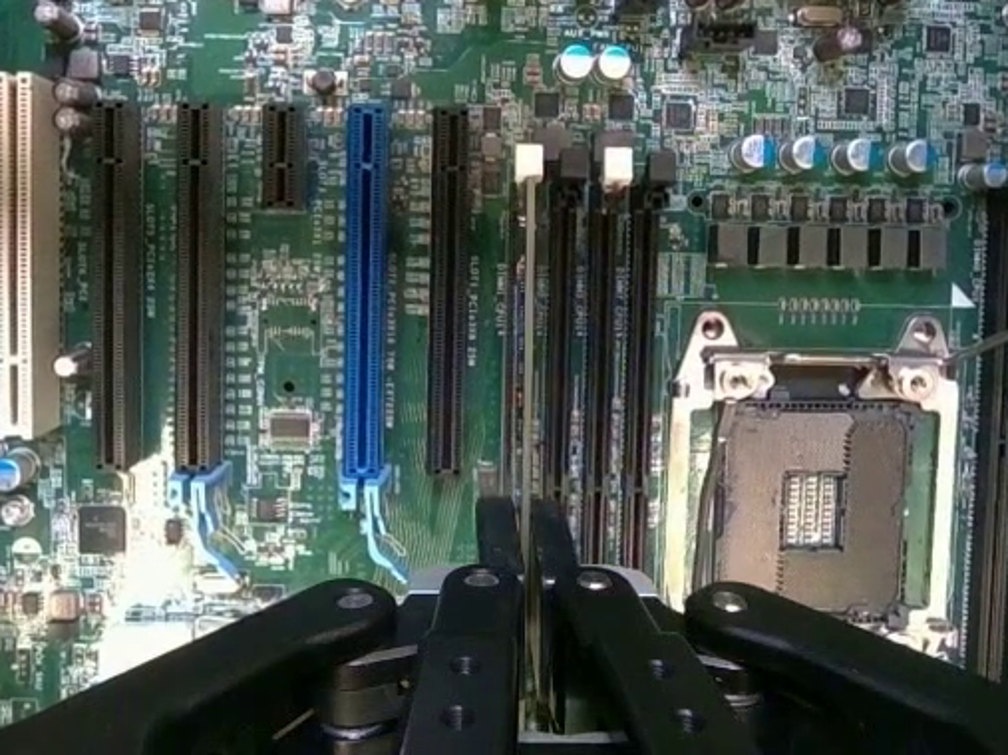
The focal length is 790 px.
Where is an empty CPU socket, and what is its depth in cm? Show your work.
Position in the image: (812, 497)
Endpoints: (693, 449), (950, 489)
Apparent size = sqrt((950 - 693)**2 + (489 - 449)**2) = 260 px
Physical size ~ 7.0 cm
Depth = focal length * physical size / apparent size = 790 * 7.0 / 260 = 21.3 cm
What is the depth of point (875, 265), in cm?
19.5
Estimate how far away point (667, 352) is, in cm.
20.0
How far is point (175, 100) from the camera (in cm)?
19.4
